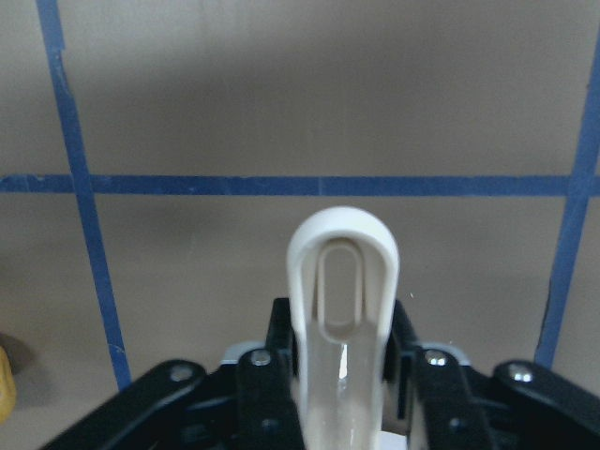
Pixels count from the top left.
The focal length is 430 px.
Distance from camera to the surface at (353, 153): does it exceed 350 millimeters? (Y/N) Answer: N.
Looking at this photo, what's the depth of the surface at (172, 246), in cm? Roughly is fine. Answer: 23 centimeters.
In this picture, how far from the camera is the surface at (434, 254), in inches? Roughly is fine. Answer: 8 inches.
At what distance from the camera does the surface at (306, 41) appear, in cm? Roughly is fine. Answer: 19 centimeters.
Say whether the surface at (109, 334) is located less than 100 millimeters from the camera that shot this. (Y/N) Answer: N.
